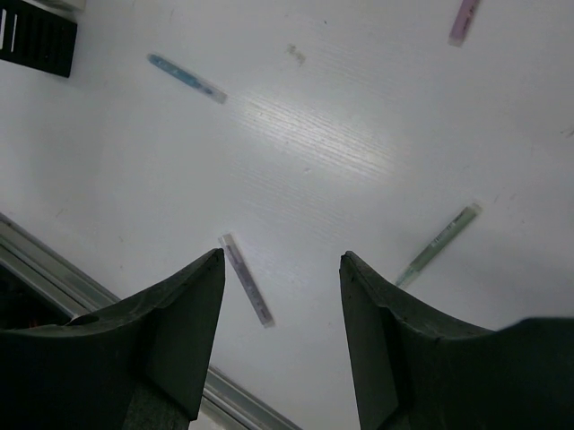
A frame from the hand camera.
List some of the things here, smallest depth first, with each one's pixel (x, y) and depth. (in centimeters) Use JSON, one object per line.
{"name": "purple marker", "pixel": [465, 13], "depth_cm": 30.7}
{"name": "green marker", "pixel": [470, 212], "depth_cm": 31.7}
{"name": "blue marker", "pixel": [196, 82], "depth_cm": 41.3}
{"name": "black slotted plastic object", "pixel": [33, 37], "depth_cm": 44.1}

